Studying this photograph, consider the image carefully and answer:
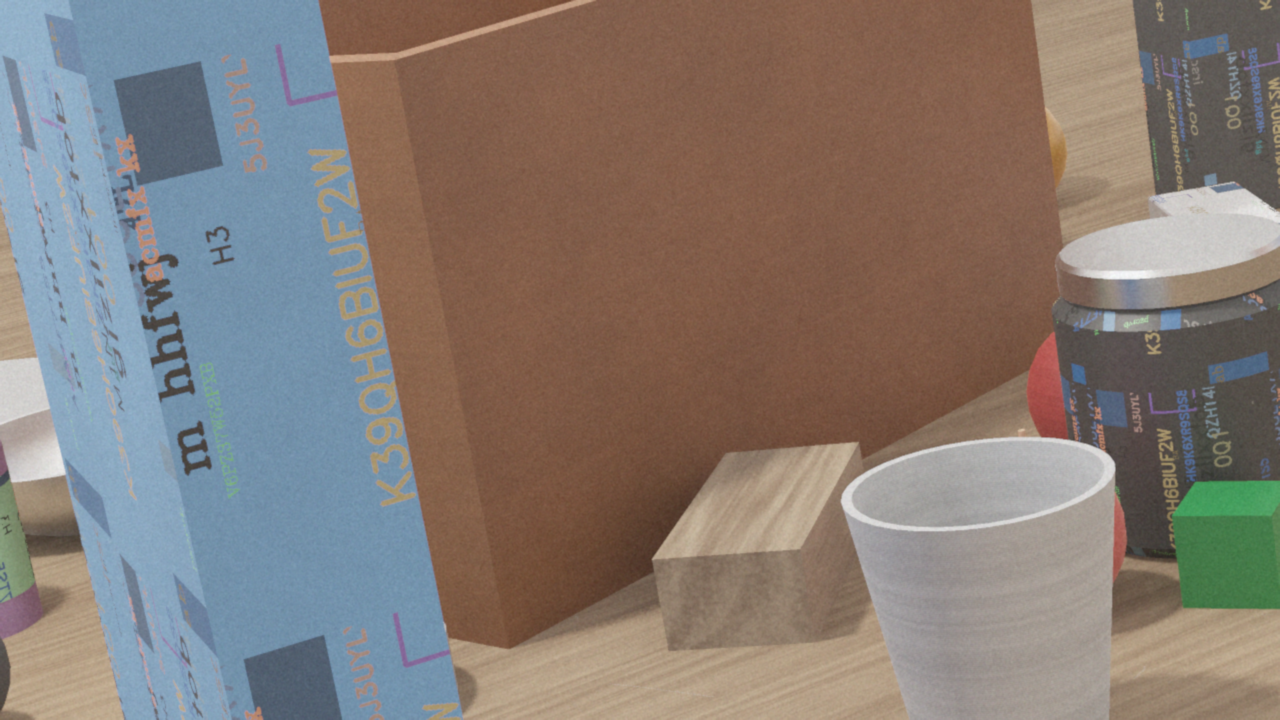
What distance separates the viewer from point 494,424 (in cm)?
91.4

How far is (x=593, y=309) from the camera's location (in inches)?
37.31

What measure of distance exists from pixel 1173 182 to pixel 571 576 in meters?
0.58

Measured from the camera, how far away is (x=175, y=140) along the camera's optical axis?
560mm

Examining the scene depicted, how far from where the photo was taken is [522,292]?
0.92 metres

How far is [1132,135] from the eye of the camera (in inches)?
64.21

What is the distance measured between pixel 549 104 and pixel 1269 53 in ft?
1.87

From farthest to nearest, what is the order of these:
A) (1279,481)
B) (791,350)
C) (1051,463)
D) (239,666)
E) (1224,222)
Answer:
1. (791,350)
2. (1224,222)
3. (1279,481)
4. (1051,463)
5. (239,666)

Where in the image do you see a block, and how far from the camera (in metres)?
(759,550), 0.878 metres

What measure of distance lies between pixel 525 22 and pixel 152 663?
12.73 inches

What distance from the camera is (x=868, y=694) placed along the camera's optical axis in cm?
82.9

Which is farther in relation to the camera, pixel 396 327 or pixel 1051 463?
pixel 396 327

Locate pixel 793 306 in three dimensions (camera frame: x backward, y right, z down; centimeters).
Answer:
(-103.3, 6.3, -2.2)

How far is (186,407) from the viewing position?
0.57 meters

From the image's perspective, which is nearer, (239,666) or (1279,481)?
(239,666)

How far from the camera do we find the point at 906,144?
42.61 inches

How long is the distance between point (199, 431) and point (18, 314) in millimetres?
1155

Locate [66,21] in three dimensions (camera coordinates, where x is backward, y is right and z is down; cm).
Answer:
(-55.4, -12.6, -7.4)
